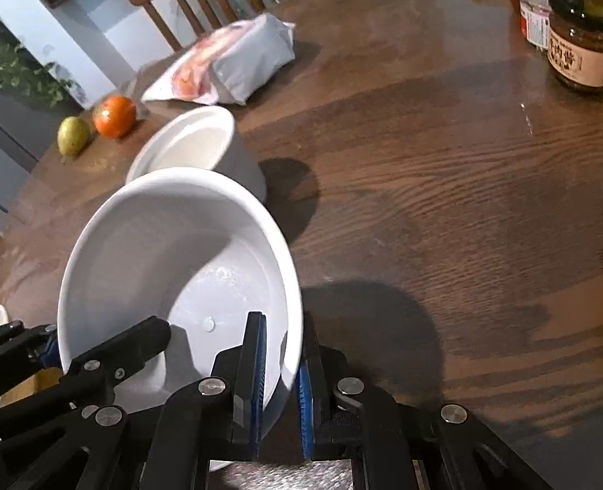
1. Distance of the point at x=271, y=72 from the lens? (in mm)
301 mm.
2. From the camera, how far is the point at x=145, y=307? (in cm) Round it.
15 cm.
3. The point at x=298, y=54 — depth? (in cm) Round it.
33 cm.
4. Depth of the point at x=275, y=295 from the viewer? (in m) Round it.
0.14 m.
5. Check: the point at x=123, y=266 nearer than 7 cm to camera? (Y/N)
N.
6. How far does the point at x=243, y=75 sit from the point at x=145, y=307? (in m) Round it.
0.23 m.
